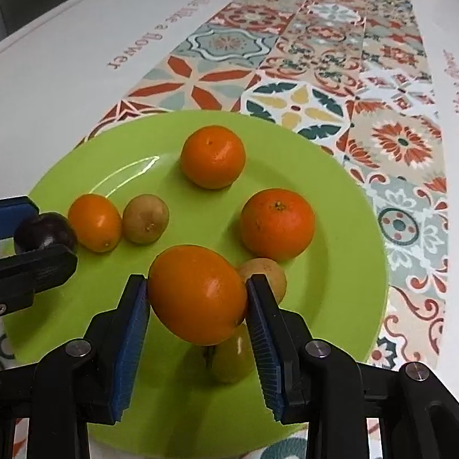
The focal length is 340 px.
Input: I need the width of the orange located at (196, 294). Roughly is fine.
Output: About 4 cm across.
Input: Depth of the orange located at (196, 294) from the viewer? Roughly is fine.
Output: Depth: 10 cm.
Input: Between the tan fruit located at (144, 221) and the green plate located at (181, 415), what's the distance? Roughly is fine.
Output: They're about 10 cm apart.
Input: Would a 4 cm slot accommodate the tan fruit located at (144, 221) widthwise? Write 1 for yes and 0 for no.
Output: 1
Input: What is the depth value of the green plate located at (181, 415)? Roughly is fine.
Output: That's 13 cm.
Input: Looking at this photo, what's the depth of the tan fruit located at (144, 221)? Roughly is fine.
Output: 19 cm.
